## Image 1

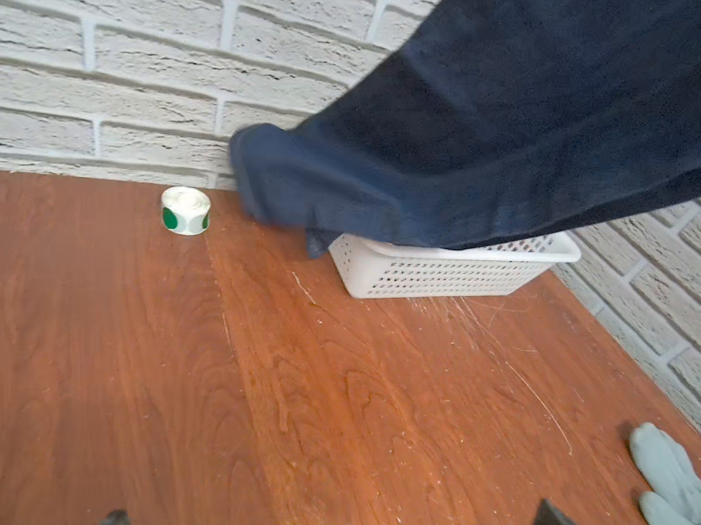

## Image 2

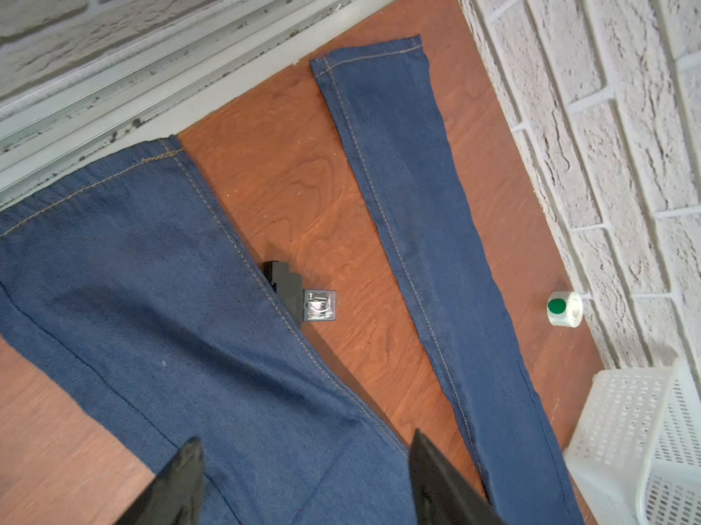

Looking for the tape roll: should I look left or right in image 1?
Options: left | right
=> left
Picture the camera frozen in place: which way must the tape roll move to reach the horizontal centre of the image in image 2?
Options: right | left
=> left
